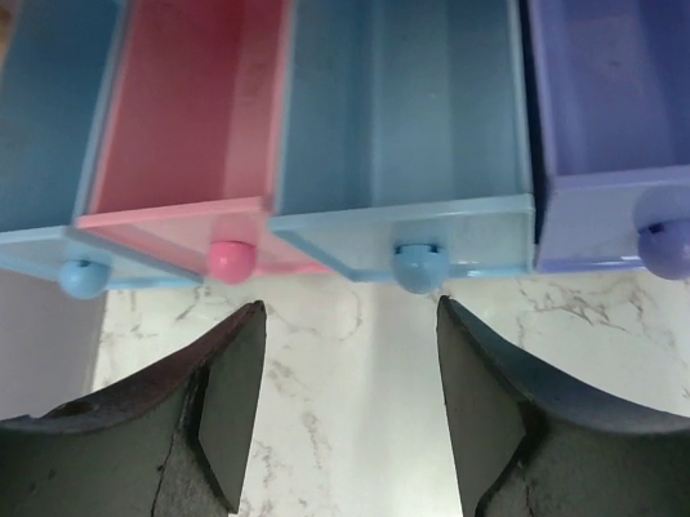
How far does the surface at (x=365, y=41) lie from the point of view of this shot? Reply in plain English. It's roughly 23.9 cm from the lens.
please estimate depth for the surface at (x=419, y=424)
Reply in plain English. Close to 21.9 cm.
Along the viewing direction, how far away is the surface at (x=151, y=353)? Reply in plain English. 27.9 cm.
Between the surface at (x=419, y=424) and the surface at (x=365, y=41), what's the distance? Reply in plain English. 17.8 cm
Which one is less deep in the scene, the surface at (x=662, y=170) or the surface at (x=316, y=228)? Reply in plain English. The surface at (x=662, y=170) is in front.
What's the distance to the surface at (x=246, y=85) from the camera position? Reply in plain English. Looks like 26.3 cm.
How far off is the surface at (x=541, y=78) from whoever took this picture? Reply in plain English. About 12.7 cm from the camera.
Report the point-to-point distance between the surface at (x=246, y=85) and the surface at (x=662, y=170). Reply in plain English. About 20.7 cm apart.
